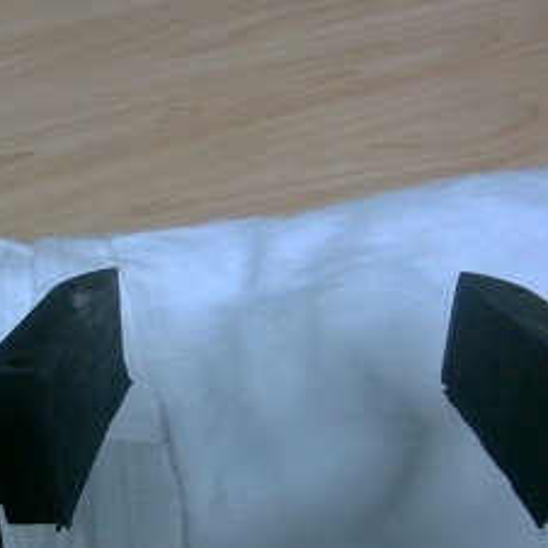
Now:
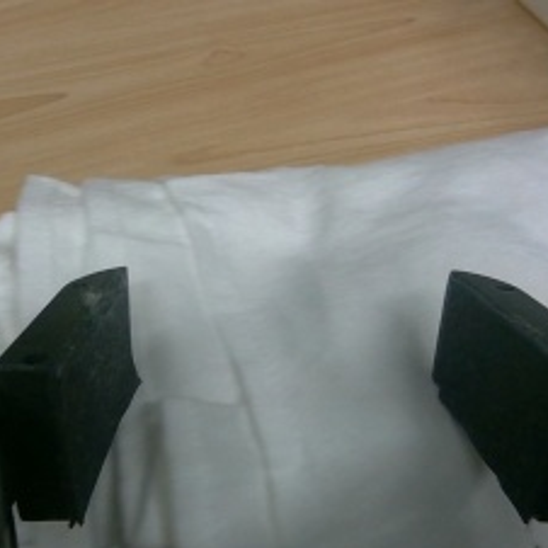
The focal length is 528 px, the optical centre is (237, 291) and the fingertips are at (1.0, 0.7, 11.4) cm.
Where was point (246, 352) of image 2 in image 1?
[172, 395]
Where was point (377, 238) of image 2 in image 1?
[296, 287]
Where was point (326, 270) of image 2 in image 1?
[249, 317]
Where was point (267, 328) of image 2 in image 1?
[192, 372]
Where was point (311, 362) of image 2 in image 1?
[230, 400]
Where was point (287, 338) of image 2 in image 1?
[209, 380]
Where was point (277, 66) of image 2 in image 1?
[229, 120]
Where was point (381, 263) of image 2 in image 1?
[297, 308]
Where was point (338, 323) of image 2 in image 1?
[252, 364]
